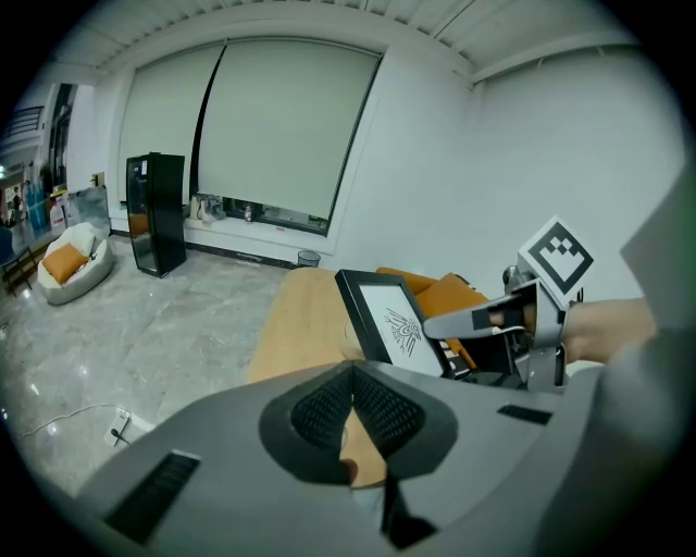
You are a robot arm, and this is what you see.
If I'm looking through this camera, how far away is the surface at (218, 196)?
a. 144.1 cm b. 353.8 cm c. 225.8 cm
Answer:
a
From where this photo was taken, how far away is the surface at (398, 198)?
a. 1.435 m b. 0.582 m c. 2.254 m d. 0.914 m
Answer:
a
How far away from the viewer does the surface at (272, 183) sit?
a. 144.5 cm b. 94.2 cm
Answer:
a
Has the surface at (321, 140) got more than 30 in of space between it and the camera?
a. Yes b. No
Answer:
a
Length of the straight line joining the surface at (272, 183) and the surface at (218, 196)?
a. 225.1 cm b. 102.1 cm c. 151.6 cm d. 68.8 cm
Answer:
d
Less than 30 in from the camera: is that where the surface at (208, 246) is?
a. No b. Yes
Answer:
a
